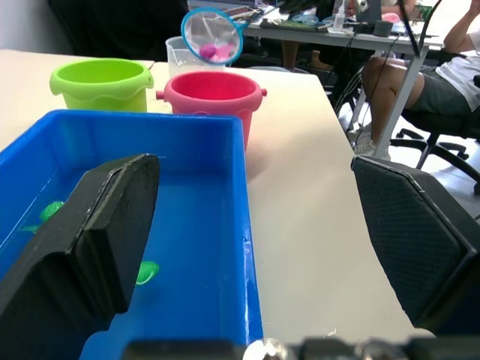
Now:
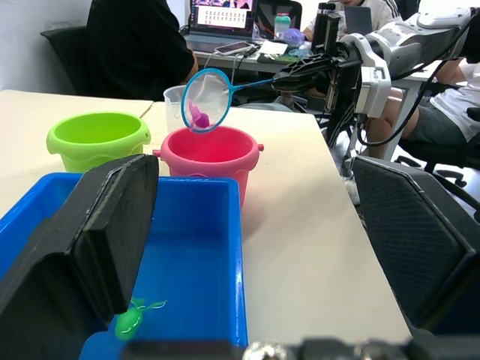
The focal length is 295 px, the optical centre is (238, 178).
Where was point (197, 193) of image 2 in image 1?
[201, 130]
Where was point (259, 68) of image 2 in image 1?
[262, 34]
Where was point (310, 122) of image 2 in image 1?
[314, 83]
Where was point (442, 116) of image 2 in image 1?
[448, 85]
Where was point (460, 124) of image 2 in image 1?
[466, 93]
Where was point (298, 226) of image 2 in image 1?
[300, 171]
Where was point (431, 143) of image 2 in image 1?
[435, 113]
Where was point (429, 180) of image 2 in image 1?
on the gripper
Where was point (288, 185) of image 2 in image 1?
[291, 135]
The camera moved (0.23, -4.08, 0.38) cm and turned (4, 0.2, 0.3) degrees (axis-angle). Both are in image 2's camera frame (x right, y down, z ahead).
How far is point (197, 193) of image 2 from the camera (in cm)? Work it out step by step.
Same point in image 1: (201, 130)
Lens distortion: small
Corrected for the turn = (201, 130) rotated by (-4, -0.2, -0.3) degrees = (200, 151)
Parallax in y = 151 - 193 = -42 px
Pixels from centre = 151 - 178 = -27 px
Depth = (focal length · move down - pixels from centre · move ahead) / parallax = (295 · (-4.08) - (-27) · 0.38) / (-42) = (-1203.6 - (-10.26)) / (-42) = -1193.34 / (-42) = 28.4 cm
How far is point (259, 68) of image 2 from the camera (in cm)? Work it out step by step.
Same point in image 1: (262, 34)
Lens distortion: small
Corrected for the turn = (262, 34) rotated by (-4, -0.2, -0.3) degrees = (260, 59)
Parallax in y = 59 - 68 = -9 px, too small to triangulate
Depth by eye ≈ 110.5 cm
